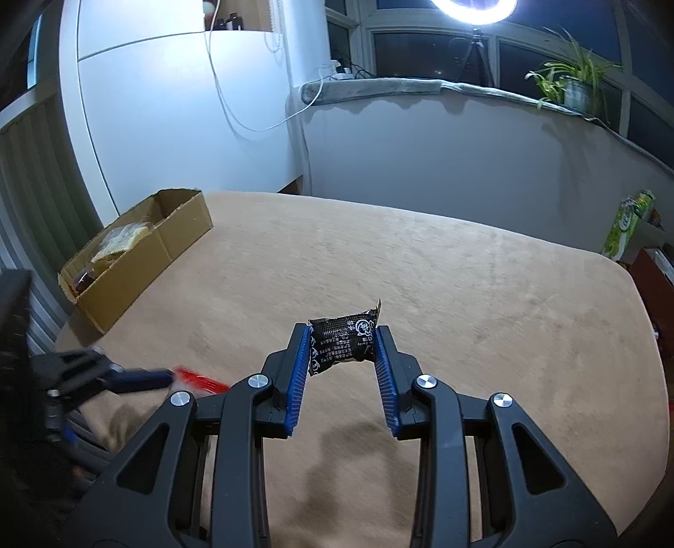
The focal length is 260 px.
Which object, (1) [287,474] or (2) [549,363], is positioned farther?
(2) [549,363]

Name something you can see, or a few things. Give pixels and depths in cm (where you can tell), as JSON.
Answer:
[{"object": "black snack packet", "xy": [343, 343], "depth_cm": 11.6}, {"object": "green carton", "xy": [627, 223]}, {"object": "open cardboard box", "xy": [138, 248], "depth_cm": 25.2}]

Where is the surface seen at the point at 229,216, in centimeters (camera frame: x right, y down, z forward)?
(-17.9, -8.4, 40.0)

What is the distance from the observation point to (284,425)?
2.60 inches

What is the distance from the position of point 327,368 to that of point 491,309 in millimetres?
179

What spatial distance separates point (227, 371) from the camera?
188mm

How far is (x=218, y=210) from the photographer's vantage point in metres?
0.423

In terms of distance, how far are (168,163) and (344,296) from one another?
0.455m

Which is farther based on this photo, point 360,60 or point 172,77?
point 360,60

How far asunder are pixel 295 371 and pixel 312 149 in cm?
83.1

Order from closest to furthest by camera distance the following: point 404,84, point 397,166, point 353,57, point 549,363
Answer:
point 549,363, point 404,84, point 397,166, point 353,57

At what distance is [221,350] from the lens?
8.01 inches

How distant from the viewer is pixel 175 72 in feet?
1.106

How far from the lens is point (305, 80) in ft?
2.339

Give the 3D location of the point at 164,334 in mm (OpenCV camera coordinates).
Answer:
(-179, 69, 219)

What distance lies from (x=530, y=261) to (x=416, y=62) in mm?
1354

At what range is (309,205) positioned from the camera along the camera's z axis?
394 millimetres

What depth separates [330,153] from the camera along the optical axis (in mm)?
783
